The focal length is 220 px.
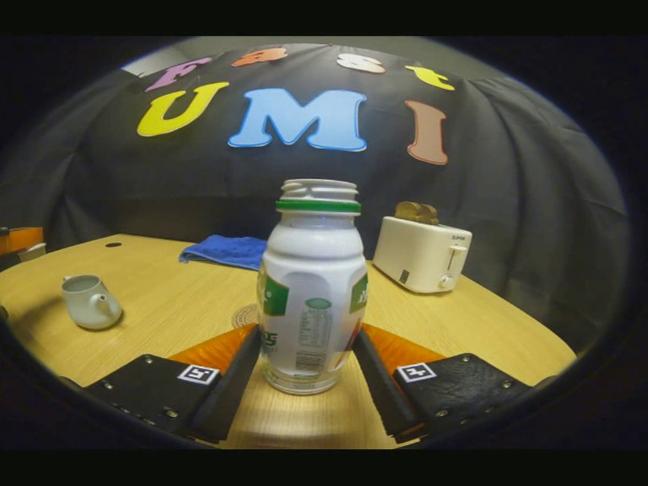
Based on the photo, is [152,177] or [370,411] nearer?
[370,411]

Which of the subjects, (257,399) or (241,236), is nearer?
(257,399)

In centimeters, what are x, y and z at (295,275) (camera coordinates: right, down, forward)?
(-1.2, 1.6, 9.6)

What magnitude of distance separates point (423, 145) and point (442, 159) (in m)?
0.072

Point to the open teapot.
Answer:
(87, 302)

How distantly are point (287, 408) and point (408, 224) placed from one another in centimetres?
36.5

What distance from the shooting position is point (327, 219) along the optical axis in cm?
10.1

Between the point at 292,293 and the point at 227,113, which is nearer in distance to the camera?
the point at 292,293

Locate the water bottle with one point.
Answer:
[312,283]

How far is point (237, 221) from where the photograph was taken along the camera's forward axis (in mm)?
567

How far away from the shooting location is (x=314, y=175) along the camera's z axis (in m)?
0.545

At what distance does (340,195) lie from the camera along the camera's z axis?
10.2 cm

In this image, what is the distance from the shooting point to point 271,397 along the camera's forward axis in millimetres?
123

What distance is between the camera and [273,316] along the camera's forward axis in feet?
0.343

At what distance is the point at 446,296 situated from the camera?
36.3 centimetres

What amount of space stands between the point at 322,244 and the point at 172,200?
2.127ft

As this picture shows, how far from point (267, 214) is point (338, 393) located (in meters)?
0.506

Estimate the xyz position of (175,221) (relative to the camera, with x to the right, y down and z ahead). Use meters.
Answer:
(-0.440, -0.088, 0.561)

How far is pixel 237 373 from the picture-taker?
8.0cm
